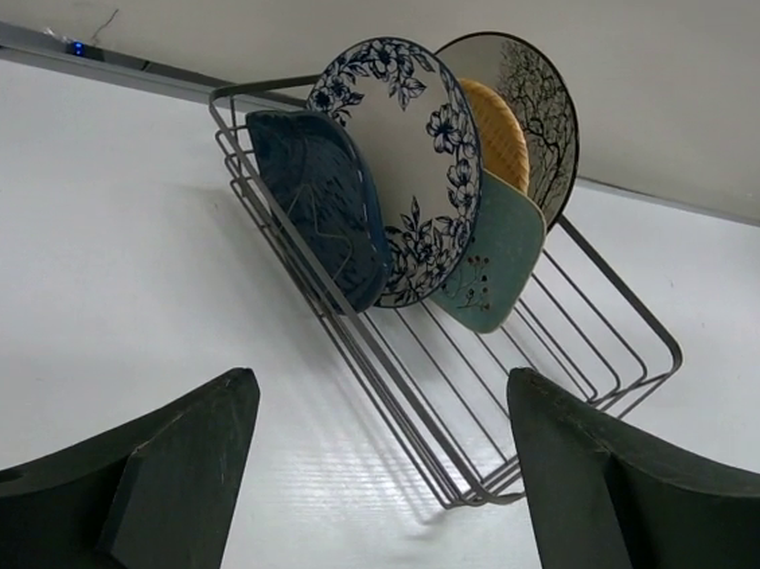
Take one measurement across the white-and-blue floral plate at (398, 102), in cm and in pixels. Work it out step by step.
Real span ≈ 19.5 cm
Edges: (365, 41), (448, 275)
Span in pixels = √((448 - 365)² + (275 - 41)²) = 248 px
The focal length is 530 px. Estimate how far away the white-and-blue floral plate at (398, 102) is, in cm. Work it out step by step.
Depth = focal length · real span / span in pixels = 530 · 19.5 / 248 = 41.7 cm
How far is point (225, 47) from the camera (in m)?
0.59
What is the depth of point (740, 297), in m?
0.72
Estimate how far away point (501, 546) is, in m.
0.42
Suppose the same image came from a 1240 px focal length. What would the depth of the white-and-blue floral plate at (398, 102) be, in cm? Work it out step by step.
Depth = focal length · real span / span in pixels = 1240 · 19.5 / 248 = 97.5 cm
